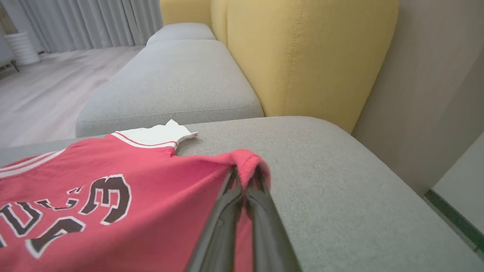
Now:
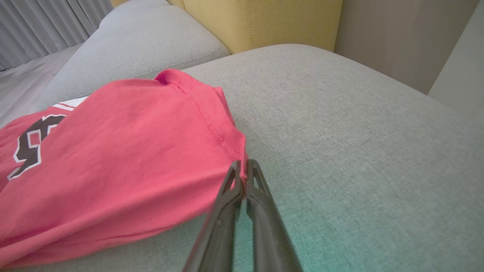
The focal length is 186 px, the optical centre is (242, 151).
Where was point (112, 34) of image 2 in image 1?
[160, 60]
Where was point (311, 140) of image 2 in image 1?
[327, 247]
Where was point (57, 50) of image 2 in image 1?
[101, 47]
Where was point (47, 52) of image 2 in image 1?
[93, 46]
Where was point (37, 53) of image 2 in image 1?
[83, 45]
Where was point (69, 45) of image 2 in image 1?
[113, 45]
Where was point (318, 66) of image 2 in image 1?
[341, 160]
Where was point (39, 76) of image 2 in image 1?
[79, 66]
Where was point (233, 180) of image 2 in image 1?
on the gripper
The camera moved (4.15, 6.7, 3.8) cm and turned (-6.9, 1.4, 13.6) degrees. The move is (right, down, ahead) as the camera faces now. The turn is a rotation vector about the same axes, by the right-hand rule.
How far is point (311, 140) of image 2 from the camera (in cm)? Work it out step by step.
In image 1: (327, 247)
Lens distortion: small
Corrected for the turn = (327, 247) rotated by (6.9, -1.4, -13.6) degrees = (334, 199)
Disparity in y = 199 − 140 = 59 px
Pixels from centre = 199 − 151 = 48 px
Depth = (focal length × move down − pixels from centre × move ahead) / disparity = (186 × 6.7 − 48 × 3.8) / 59 = (1246.2 − 182.4) / 59 = 1063.8 / 59 = 18.0 cm
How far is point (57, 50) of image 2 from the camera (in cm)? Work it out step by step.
In image 1: (101, 47)
Lens distortion: too large to triangulate
Depth ≈ 257.5 cm
